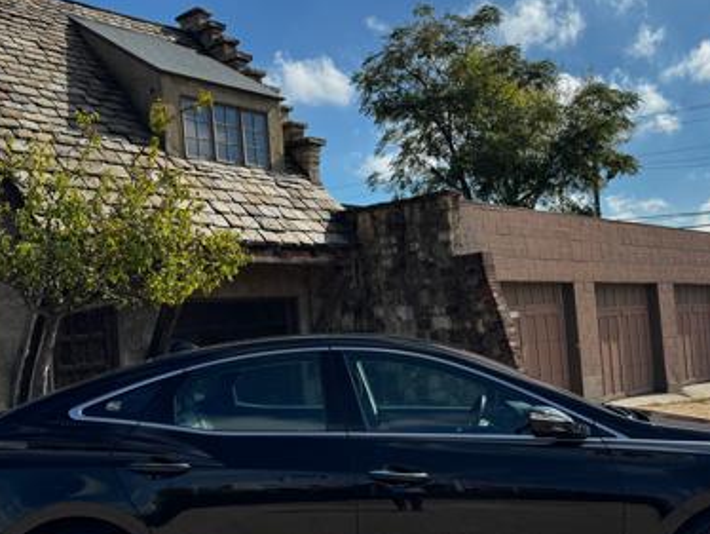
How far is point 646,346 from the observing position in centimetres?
1918

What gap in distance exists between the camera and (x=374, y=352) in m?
4.22

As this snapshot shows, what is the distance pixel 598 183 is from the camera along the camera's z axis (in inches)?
1159

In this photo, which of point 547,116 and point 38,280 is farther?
point 547,116

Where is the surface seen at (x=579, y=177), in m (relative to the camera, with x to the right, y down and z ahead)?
(7.97, -3.15, 29.29)

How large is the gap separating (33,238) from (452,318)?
267 inches

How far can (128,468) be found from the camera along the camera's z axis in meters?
3.92

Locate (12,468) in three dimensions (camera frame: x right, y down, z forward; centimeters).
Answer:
(-162, 96, 395)

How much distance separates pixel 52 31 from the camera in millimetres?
14010

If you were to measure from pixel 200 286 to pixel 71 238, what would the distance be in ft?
5.89

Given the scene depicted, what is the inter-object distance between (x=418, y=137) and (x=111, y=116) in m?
19.0

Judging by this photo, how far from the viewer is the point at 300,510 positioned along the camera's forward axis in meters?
3.84

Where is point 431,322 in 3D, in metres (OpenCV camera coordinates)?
(1.22, 0.88, 13.12)

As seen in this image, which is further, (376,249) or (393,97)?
(393,97)

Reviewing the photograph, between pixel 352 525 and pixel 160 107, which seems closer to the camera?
pixel 352 525

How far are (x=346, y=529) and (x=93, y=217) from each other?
18.0 feet

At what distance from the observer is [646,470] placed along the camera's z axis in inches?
151

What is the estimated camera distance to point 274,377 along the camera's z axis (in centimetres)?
417

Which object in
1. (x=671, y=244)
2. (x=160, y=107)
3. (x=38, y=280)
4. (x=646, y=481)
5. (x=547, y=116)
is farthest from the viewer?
(x=547, y=116)

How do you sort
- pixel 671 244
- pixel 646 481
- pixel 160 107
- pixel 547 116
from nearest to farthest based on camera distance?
pixel 646 481, pixel 160 107, pixel 671 244, pixel 547 116

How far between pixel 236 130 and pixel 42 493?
1075 cm

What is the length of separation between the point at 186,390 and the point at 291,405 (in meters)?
0.53

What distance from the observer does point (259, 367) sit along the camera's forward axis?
4.19 meters
